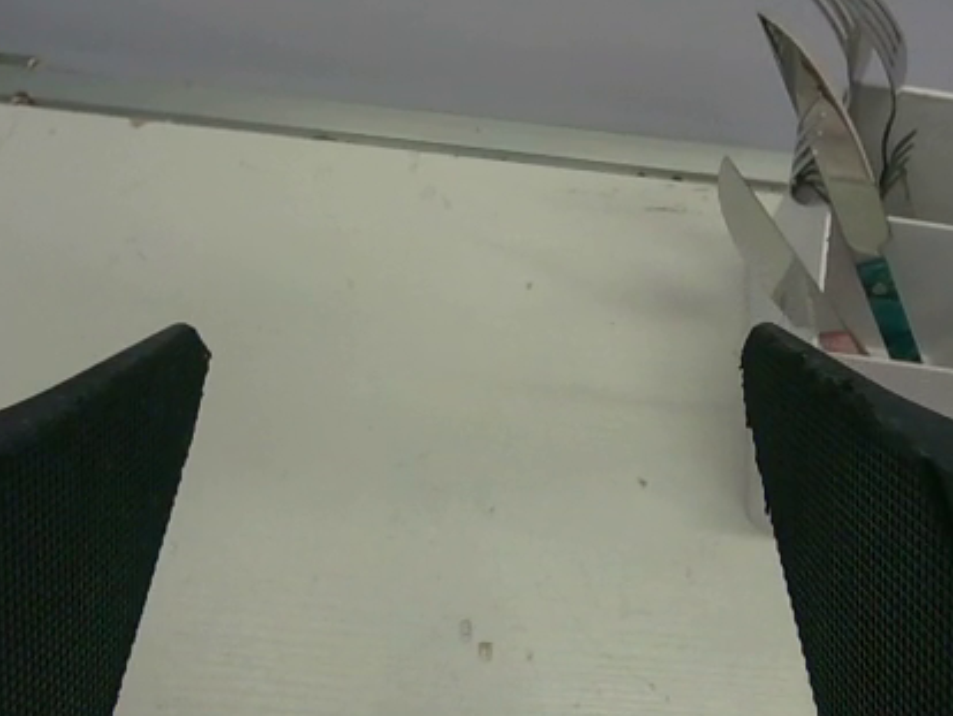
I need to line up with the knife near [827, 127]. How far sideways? right 4.8 in
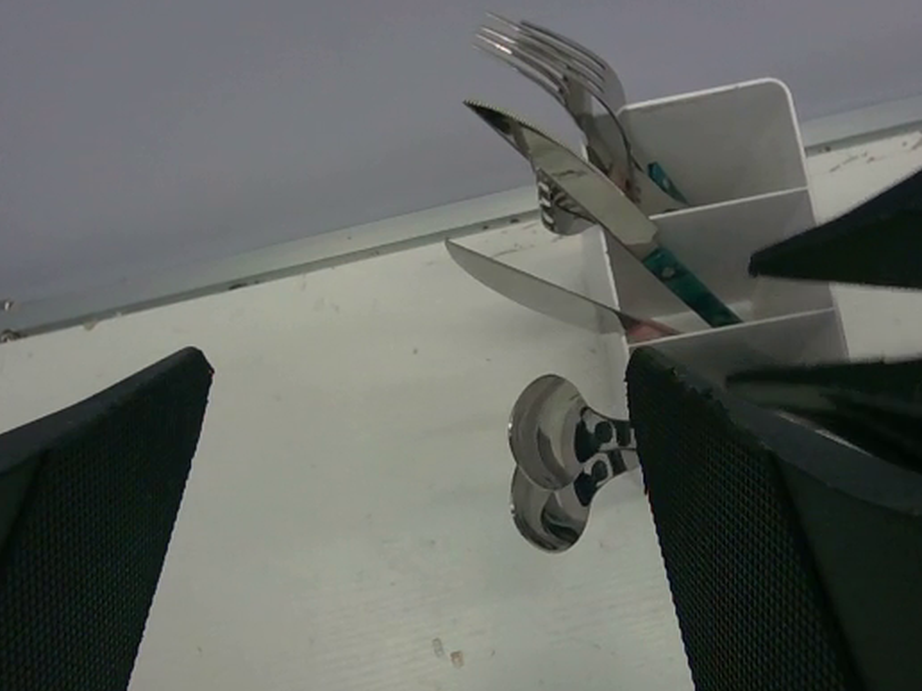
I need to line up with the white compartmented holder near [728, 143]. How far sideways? right 5.7 in
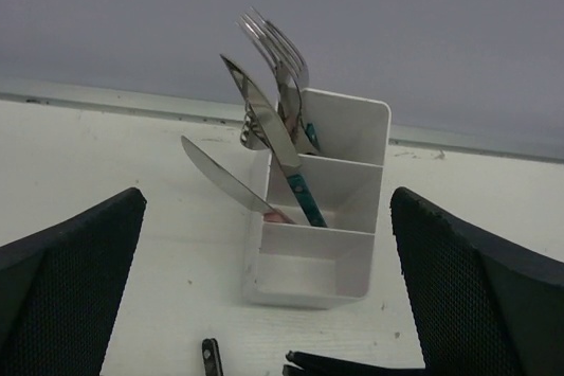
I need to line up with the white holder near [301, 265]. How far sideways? right 1.0 in
